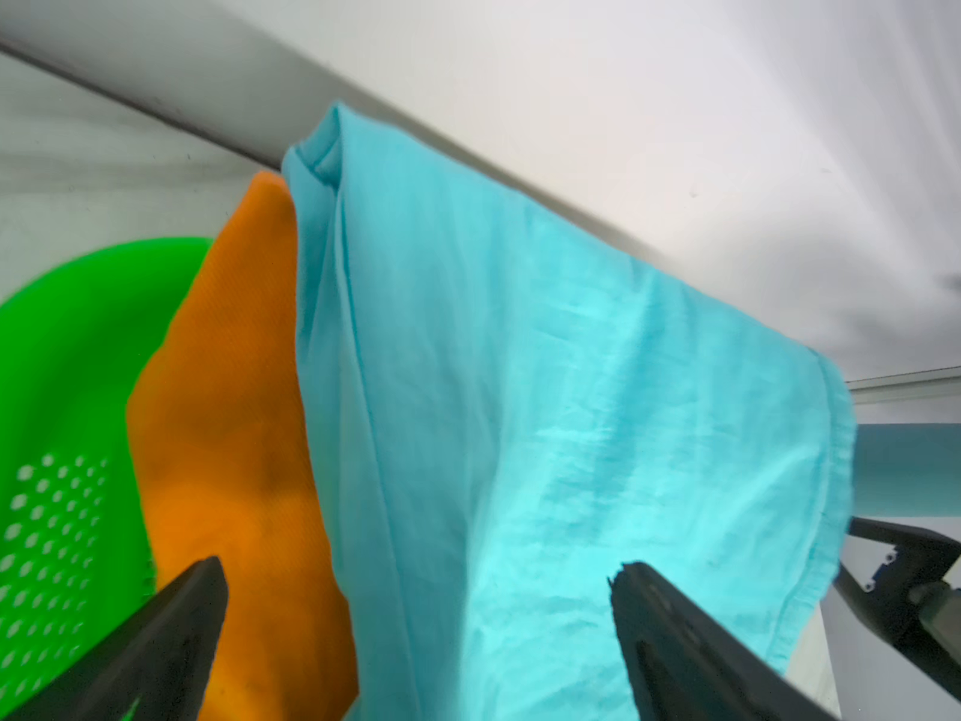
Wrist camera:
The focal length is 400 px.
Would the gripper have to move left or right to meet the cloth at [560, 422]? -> right
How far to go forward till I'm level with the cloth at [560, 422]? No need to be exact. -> 6 cm
